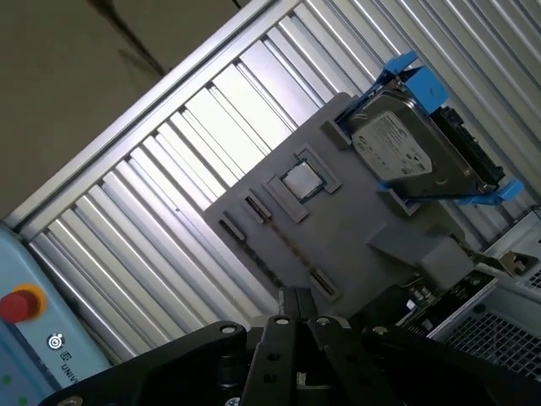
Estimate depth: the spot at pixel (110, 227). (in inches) 14.3 in
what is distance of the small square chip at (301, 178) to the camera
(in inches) 13.8 in
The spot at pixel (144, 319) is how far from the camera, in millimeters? 370 mm
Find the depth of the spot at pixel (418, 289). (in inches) 12.1 in
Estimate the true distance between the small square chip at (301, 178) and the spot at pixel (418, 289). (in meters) 0.155 m
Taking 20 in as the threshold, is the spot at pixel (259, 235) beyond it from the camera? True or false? false
